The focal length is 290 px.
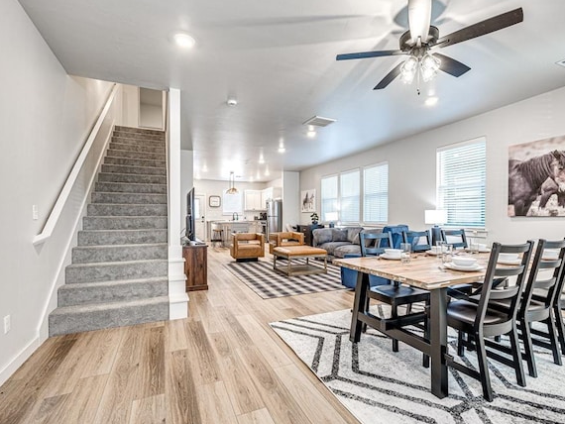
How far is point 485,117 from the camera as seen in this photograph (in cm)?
434

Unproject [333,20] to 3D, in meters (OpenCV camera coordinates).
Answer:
(0.40, -1.49, 2.30)

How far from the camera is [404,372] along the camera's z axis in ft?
6.70

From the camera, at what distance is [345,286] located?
14.6 feet

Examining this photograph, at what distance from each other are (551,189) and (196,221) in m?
10.7

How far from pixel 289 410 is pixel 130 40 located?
3153 millimetres

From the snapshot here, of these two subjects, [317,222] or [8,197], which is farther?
[317,222]

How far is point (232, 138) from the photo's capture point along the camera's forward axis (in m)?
5.94

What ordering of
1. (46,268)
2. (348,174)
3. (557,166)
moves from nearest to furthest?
(46,268) → (557,166) → (348,174)

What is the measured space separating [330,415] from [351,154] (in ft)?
21.4

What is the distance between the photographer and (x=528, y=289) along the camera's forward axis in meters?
1.92

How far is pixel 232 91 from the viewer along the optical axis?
3708 millimetres

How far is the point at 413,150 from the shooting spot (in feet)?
18.5

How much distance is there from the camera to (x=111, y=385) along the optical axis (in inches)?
78.1

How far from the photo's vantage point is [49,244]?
2874 mm

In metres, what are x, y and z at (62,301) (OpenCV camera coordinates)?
(-2.21, 0.91, 3.04)

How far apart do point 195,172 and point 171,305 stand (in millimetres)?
7774

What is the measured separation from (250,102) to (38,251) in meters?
2.87

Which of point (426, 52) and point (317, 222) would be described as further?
point (317, 222)

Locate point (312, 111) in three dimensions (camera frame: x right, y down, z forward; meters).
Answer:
(0.46, -1.48, 4.34)

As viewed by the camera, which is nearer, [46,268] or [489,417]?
[489,417]

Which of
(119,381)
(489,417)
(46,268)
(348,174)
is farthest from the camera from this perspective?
(348,174)

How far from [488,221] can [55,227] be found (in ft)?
18.0
